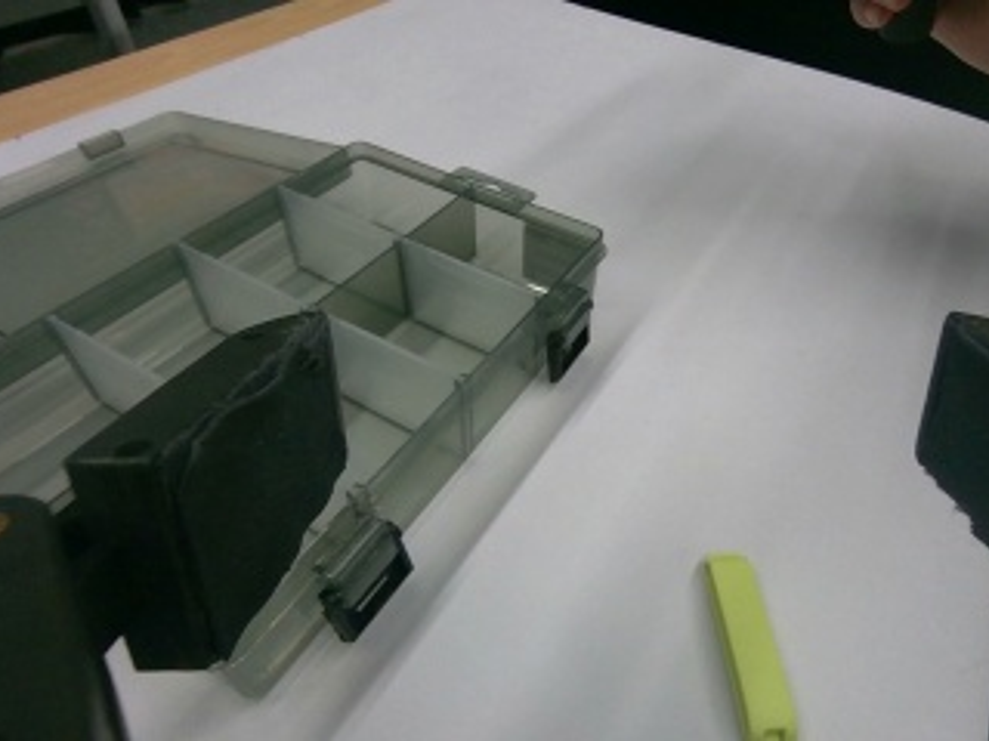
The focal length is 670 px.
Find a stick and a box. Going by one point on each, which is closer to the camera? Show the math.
Stick: pixel (752, 640), depth ≈ 19.1 cm
Box: pixel (400, 294), depth ≈ 27.3 cm
Comparison: 19.1 < 27.3
Closer: stick
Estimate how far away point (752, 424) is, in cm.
26.4
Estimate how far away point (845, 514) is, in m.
0.237
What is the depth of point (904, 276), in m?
0.344
